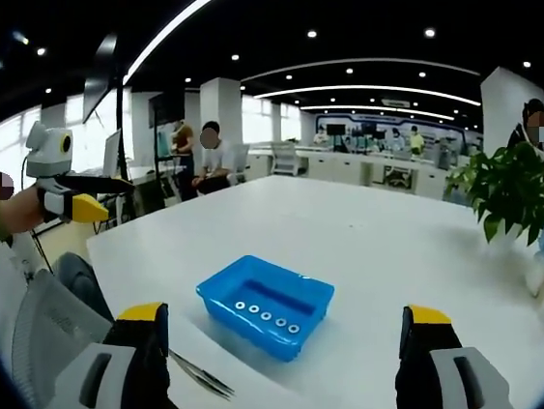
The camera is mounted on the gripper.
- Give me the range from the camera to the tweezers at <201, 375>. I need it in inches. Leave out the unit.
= 6.8
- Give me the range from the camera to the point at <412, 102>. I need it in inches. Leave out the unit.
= 164.9
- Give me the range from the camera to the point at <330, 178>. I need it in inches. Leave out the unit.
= 107.1
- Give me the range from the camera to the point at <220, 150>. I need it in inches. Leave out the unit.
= 84.4
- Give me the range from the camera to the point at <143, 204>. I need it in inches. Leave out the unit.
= 96.4
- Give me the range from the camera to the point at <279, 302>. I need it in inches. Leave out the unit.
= 11.9
